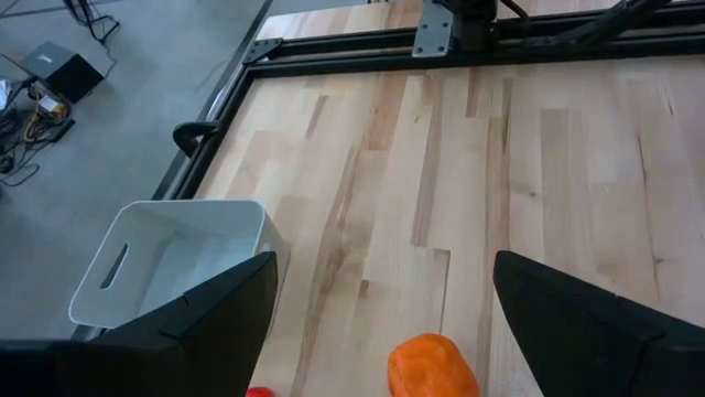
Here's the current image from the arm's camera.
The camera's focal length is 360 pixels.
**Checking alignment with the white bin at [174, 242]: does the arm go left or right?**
left

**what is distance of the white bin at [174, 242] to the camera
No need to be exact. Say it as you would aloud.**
forty-six centimetres

